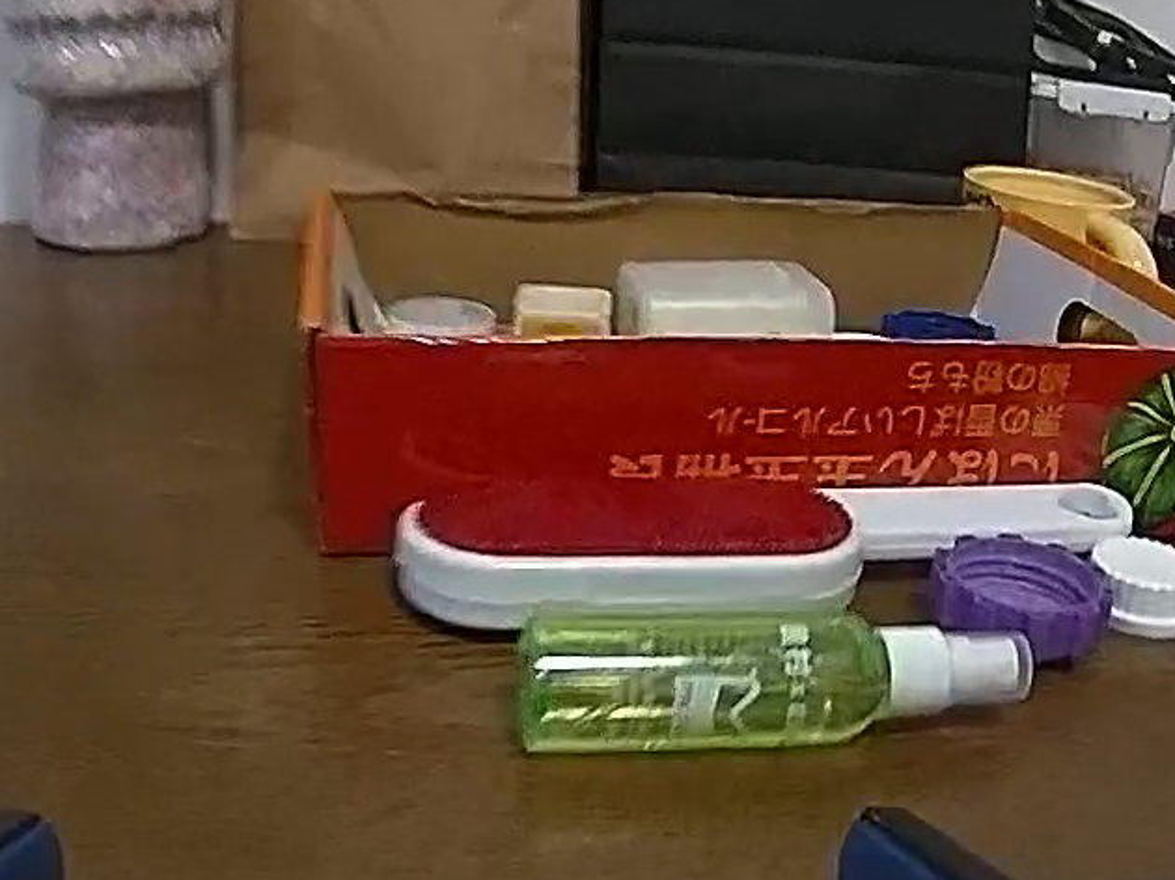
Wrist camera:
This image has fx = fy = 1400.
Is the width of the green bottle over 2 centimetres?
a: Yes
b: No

a

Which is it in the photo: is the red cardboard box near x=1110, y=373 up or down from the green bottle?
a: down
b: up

b

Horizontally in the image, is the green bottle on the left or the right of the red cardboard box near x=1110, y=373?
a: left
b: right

a

